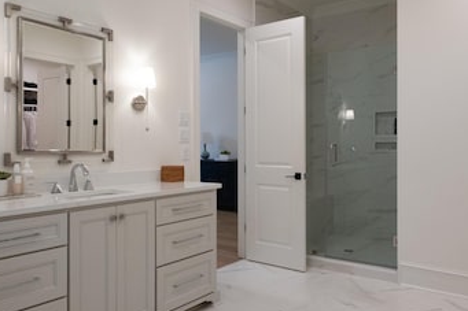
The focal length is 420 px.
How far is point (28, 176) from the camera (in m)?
2.34
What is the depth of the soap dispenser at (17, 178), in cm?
223.8
